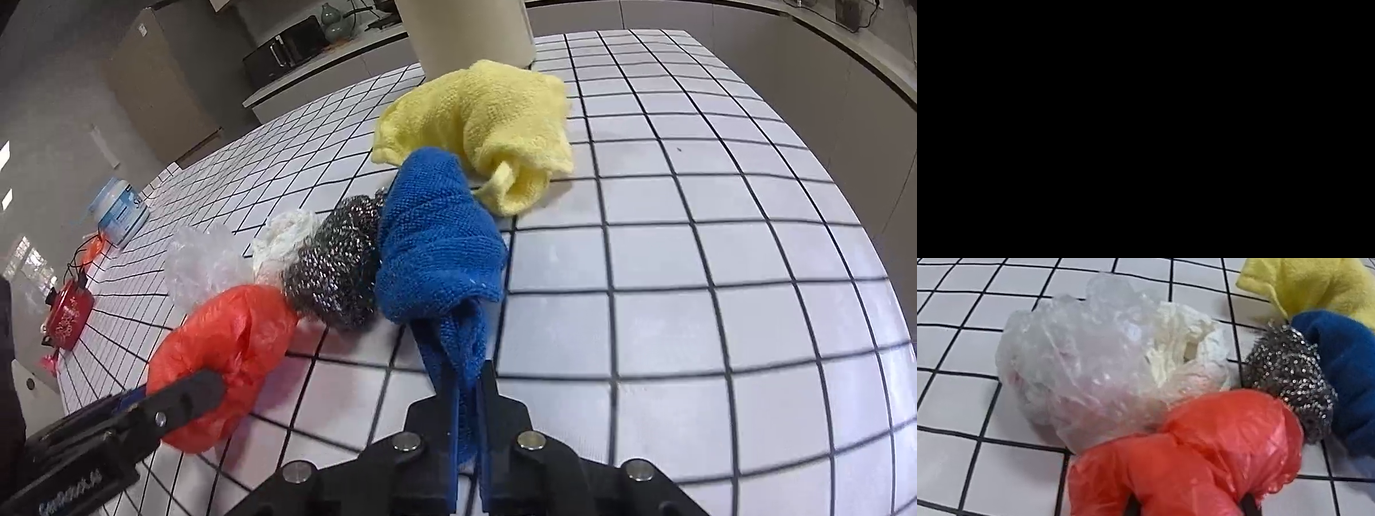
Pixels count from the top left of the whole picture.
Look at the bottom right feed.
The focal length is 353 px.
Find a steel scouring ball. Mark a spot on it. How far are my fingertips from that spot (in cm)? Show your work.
Where the fingertips would meet: pixel (1188, 505), depth ≈ 13.1 cm
Steel scouring ball: pixel (1290, 373), depth ≈ 17.0 cm
Forward = object depth − fingertip depth = 17.0 − 13.1 = 3.9 cm
Right of the fingertips ≈ 5.0 cm
Down from the fingertips ≈ -5.5 cm
Total distance = √(forward² + right² + down²) = √(3.9² + 5.0² + (-5.5)²) = 8.4 cm
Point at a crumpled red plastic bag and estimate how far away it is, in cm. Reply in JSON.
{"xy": [1194, 483], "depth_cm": 10.3}
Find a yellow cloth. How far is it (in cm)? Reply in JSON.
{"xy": [1316, 286], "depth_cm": 23.1}
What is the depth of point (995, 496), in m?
0.137
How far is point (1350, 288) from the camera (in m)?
0.226
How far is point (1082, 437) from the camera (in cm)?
12.9
